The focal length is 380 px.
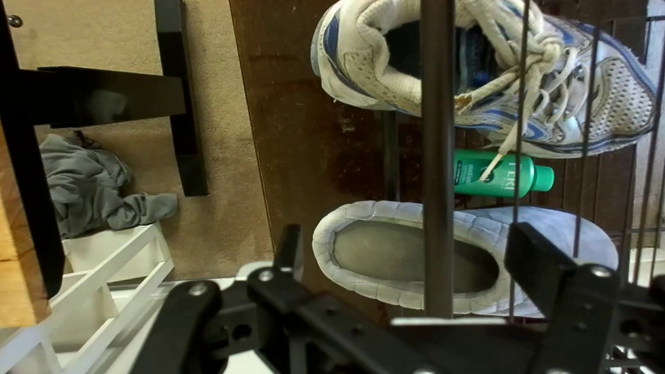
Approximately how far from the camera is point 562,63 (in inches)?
10.21

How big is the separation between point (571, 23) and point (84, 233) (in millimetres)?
1543

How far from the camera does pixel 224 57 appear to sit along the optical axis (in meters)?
1.205

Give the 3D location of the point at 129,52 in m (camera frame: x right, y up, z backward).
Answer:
(-0.649, 0.431, -1.199)

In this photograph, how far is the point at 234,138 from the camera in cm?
127.5

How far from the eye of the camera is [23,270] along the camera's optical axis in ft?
1.671

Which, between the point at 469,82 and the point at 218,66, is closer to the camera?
the point at 469,82

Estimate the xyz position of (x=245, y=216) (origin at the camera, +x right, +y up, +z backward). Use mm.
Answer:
(-317, -97, -1350)

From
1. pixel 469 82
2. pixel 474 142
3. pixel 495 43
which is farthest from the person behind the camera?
pixel 474 142

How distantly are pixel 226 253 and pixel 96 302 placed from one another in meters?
0.441

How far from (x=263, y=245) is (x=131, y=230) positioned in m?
0.460

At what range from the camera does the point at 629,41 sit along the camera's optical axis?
319mm

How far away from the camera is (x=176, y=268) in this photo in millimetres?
1413

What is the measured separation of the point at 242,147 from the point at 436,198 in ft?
3.852

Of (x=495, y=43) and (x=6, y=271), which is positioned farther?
(x=6, y=271)

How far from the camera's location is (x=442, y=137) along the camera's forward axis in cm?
16.6

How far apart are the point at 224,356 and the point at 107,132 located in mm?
1401

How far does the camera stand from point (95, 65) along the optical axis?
3.974 ft

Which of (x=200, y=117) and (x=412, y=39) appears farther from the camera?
(x=200, y=117)

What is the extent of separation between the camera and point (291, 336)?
9.6 cm

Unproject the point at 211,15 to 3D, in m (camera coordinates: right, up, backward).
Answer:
(-0.380, 0.535, -1.172)

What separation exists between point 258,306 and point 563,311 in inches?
3.09

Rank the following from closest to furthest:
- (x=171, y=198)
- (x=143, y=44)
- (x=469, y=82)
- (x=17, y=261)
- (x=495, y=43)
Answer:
(x=495, y=43) < (x=469, y=82) < (x=17, y=261) < (x=143, y=44) < (x=171, y=198)
